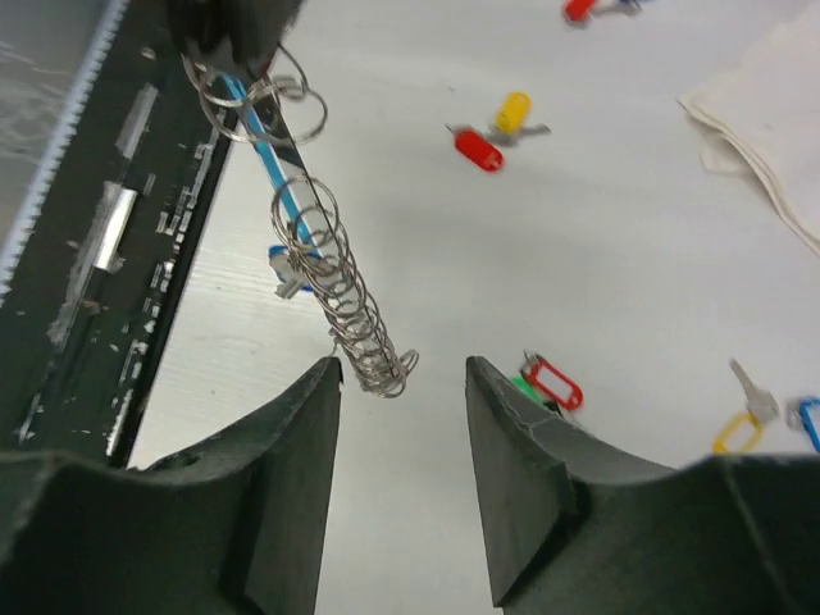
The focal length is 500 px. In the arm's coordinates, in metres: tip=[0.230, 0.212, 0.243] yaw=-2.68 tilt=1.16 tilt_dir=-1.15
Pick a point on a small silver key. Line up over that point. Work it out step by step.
Small silver key: pixel (761, 404)
Going straight down, the gripper lands at: (373, 413)
Gap right in the picture ≈ 0.315 m
Gap up in the picture ≈ 0.010 m
Picture right, in the arm's axes = (cos(yaw), sin(yaw)) = (cos(-2.68), sin(-2.68)) = (-0.895, -0.445)
Picture up, in the arm's axes = (-sin(yaw), cos(yaw)) = (0.445, -0.895)
Move = gap right × picture right + gap up × picture up = 0.315 × (-0.895, -0.445) + 0.010 × (0.445, -0.895) = (-0.277, -0.149) m
Target = tip + move = (0.230, 0.212) + (-0.277, -0.149) = (-0.047, 0.063) m
Length of the move = √((-0.277)² + (-0.149)²) = 0.315 m
Lined up before the move (within 0.02 m)? 0.315 ≥ 0.02, so no
